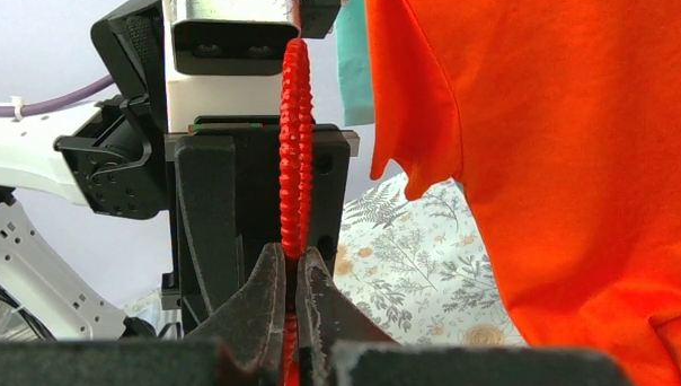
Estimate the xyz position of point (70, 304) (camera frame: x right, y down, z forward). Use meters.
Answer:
(-0.284, 0.117, 0.487)

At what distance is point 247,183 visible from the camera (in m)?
0.194

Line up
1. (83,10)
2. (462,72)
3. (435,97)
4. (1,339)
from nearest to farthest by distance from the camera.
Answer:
(462,72)
(435,97)
(83,10)
(1,339)

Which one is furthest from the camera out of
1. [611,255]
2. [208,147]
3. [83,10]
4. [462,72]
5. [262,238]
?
[83,10]

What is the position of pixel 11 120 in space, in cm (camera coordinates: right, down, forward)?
(-23.2, -5.1, 32.2)

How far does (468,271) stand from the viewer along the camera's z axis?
0.599 metres

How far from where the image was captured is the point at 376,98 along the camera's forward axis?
1.098 ft

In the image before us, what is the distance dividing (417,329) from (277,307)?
0.492 meters

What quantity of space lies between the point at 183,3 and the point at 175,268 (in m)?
0.121

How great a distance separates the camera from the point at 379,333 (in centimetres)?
8.3

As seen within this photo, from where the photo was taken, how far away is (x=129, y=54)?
243 mm

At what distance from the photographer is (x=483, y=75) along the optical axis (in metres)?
0.337

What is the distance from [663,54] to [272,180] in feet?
0.863

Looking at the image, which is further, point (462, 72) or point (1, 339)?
point (1, 339)

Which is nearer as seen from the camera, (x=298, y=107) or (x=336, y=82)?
(x=298, y=107)

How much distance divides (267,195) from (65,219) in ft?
2.353

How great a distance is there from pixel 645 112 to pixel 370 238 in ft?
1.454

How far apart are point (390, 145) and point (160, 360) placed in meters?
0.344

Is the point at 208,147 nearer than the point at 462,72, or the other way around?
the point at 208,147

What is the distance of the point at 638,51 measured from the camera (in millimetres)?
312

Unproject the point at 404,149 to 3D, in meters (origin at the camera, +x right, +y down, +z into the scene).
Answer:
(0.051, -0.035, 0.403)

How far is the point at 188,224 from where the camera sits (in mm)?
174

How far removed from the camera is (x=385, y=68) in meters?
0.337
